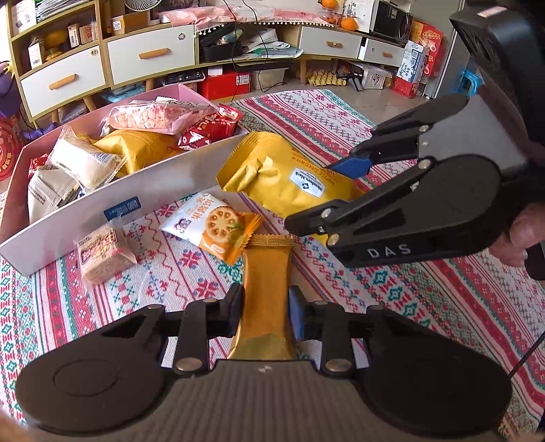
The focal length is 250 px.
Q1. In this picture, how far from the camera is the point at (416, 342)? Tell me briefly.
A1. The depth is 6 cm.

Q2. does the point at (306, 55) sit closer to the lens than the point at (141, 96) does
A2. No.

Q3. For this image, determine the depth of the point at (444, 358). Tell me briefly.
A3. That's 5 cm.

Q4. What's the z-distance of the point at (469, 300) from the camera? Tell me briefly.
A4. The point at (469, 300) sits about 17 cm away.

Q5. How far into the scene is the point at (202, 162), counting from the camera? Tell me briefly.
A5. I'd estimate 21 cm.

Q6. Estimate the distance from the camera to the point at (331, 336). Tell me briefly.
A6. 8 cm from the camera.

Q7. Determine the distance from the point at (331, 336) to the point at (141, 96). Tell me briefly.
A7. They're about 36 cm apart.

